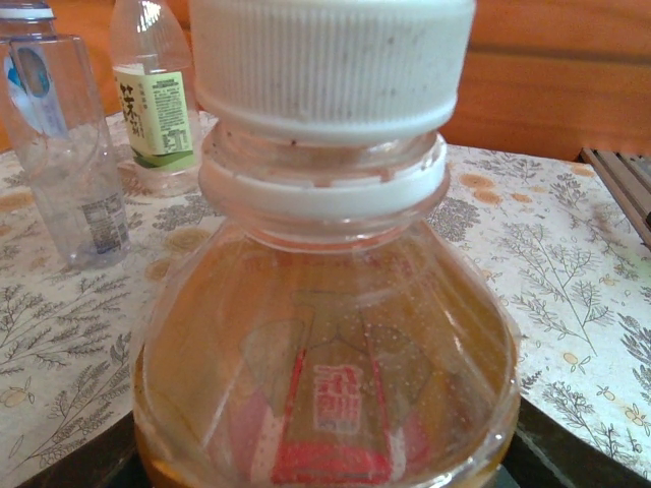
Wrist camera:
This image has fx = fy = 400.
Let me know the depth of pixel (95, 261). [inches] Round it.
12
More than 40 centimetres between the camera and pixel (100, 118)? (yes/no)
No
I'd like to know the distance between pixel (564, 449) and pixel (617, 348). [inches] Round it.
10
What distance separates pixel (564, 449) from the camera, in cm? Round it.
5
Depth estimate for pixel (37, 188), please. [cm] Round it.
26
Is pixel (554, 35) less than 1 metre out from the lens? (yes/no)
Yes
